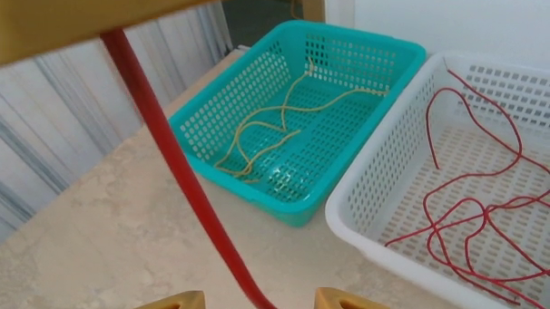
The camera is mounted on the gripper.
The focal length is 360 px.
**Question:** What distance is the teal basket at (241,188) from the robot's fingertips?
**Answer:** About 32.3 centimetres straight-line.

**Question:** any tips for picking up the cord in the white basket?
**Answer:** Pinch a raised loop and lift slowly so it doesn't snag in the basket's holes.

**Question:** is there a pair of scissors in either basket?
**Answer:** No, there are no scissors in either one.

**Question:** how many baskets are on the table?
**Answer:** Two

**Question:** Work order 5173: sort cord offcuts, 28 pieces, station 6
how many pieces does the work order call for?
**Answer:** 28 pieces

